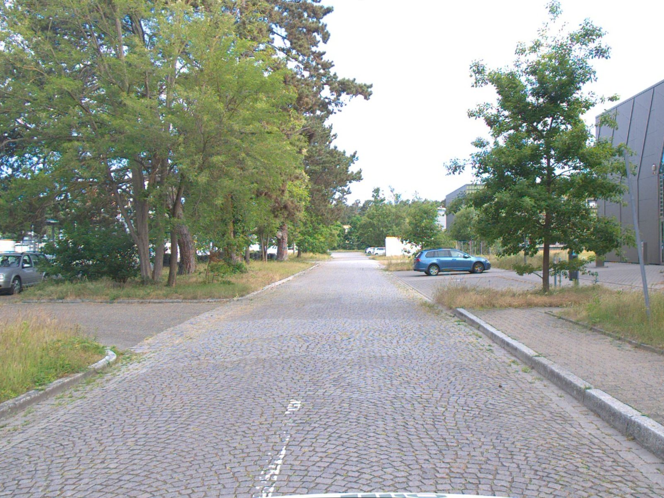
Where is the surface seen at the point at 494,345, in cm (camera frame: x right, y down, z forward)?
(267, 152, 1097)

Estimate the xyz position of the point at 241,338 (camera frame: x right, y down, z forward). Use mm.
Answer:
(-1615, 1512, 12015)

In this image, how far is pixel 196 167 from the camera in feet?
68.0

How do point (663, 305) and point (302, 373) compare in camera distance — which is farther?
point (663, 305)

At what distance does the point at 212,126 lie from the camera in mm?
19175

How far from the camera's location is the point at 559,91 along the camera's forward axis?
17738mm

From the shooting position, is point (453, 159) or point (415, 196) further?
point (415, 196)

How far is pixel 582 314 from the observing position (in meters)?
12.6

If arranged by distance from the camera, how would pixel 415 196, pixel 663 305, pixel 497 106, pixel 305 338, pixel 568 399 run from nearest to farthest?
pixel 568 399 → pixel 663 305 → pixel 305 338 → pixel 497 106 → pixel 415 196

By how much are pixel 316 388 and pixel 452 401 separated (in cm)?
146

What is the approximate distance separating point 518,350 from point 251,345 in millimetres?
4196

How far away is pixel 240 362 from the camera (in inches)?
369

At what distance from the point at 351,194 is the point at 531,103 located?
47.4 meters

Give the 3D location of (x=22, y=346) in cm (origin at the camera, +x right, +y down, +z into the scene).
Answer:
(-387, 116, 856)

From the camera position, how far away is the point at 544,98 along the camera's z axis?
1798 centimetres

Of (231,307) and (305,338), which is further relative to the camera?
(231,307)

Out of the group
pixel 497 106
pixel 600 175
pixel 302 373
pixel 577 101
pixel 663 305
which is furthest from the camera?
pixel 497 106

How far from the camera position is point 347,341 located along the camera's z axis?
11243mm

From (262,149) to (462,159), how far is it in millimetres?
5814

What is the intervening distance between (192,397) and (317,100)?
27.4 metres

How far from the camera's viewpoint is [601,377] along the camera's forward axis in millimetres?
7557

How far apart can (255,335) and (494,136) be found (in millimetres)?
8338

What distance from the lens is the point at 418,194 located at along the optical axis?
5036cm
